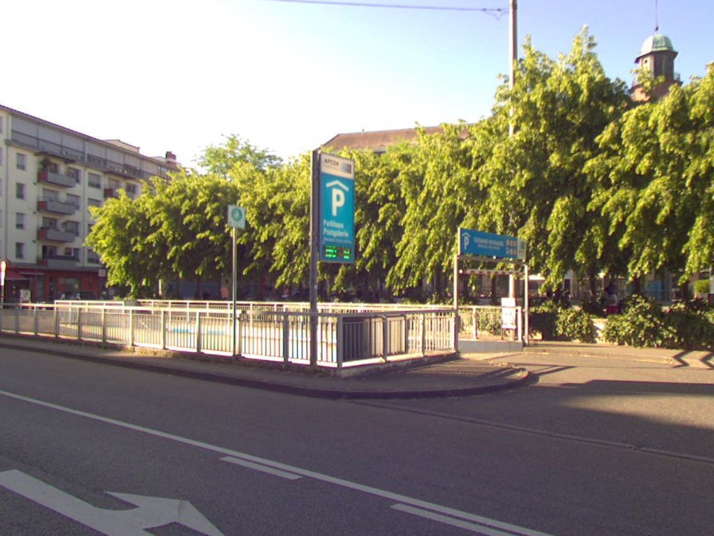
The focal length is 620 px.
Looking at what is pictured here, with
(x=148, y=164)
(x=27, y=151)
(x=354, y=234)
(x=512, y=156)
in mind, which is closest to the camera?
(x=354, y=234)

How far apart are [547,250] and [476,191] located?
10.6 ft

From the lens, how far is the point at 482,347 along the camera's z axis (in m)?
17.6

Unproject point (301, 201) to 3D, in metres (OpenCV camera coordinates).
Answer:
(-2.40, -2.77, 26.67)

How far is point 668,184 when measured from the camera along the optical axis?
1446 centimetres

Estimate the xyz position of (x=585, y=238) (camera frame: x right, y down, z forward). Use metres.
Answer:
(6.20, -0.77, 16.97)

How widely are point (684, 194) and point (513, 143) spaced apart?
16.1 ft

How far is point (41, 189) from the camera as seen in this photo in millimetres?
61973

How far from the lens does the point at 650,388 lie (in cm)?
997

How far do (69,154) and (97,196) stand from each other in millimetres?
5993

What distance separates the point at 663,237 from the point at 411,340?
681 centimetres

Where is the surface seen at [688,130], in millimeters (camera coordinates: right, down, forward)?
(7787, -3133, 14753)

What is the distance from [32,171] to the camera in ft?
199

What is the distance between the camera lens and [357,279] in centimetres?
2577

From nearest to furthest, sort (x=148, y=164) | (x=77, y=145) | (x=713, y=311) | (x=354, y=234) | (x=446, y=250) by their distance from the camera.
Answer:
(x=354, y=234) < (x=713, y=311) < (x=446, y=250) < (x=77, y=145) < (x=148, y=164)

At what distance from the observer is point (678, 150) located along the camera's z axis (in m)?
14.5

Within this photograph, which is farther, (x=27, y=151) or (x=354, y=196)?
(x=27, y=151)

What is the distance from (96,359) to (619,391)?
433 inches

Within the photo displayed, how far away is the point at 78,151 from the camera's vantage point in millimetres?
66874

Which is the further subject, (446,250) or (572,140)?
(446,250)

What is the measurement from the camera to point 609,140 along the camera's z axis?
15.9 m

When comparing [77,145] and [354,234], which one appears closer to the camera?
[354,234]

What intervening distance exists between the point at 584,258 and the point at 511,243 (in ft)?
6.72
